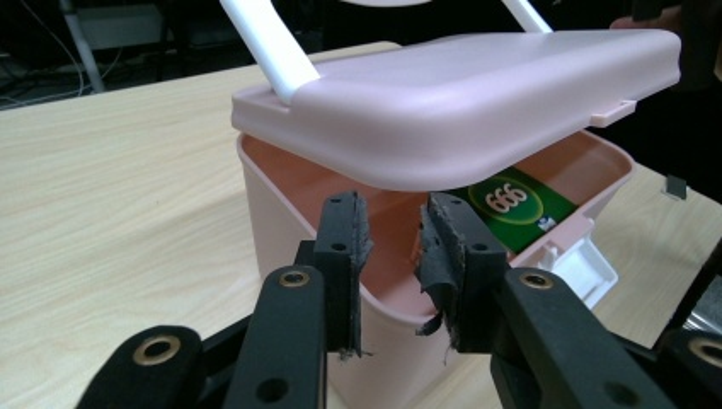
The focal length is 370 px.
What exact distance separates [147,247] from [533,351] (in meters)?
0.313

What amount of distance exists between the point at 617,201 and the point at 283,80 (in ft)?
1.384

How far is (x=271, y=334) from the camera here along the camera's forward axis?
56 millimetres

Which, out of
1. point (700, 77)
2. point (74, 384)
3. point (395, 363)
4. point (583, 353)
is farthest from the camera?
point (700, 77)

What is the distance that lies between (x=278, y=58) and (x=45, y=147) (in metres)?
0.371

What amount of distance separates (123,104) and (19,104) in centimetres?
152.4

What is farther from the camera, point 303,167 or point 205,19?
point 205,19

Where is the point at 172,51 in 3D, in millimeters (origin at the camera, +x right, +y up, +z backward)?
(-901, 733, -1770)

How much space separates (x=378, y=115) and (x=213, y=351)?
2.76 inches

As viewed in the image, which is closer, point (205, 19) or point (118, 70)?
point (205, 19)

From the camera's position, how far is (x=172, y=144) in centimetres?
40.8

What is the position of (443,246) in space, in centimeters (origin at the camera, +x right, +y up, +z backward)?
(2.1, -1.0, -9.0)

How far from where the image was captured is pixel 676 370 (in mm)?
56

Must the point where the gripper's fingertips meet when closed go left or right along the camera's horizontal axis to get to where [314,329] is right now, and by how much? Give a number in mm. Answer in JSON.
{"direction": "left", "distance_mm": 18}

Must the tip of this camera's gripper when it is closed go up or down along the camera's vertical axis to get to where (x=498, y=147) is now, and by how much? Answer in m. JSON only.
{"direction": "up", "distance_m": 0.024}

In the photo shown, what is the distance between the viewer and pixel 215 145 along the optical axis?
41.3cm

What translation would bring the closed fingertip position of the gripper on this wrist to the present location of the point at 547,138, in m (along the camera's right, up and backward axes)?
(0.061, 0.031, -0.027)

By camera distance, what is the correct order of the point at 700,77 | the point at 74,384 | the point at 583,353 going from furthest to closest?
1. the point at 700,77
2. the point at 74,384
3. the point at 583,353

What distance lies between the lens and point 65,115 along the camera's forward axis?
427 mm

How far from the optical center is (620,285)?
0.322m

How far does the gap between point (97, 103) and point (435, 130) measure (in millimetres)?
503

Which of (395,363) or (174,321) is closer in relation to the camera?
(395,363)

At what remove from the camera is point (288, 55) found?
153mm

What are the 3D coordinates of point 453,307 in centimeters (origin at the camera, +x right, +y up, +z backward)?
(2.1, -2.3, -8.0)

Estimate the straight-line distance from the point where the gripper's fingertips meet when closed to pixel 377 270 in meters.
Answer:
0.196

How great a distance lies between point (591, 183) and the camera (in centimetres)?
26.3

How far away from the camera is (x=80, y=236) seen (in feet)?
0.983
